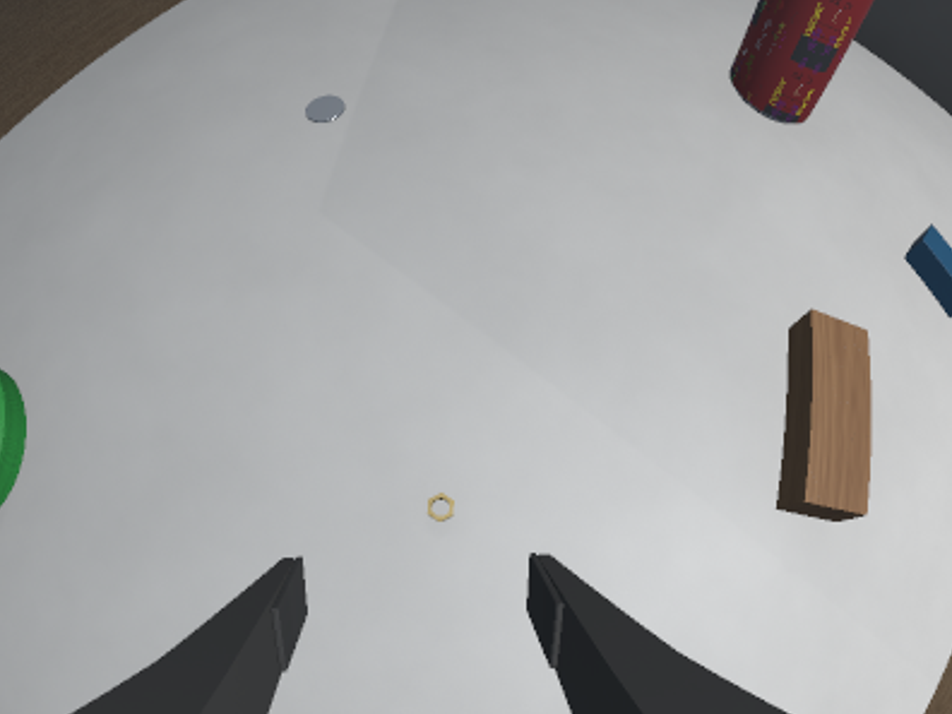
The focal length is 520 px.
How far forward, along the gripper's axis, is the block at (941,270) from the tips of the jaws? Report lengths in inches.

3.6 inches

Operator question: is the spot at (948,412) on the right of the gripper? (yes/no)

Yes

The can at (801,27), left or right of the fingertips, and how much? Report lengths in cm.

Right 22.3 centimeters

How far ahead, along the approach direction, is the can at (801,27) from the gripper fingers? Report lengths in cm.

10.1 centimeters

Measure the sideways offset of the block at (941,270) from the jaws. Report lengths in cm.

Right 31.8 centimeters

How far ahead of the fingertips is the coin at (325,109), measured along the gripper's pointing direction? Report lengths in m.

0.180 meters

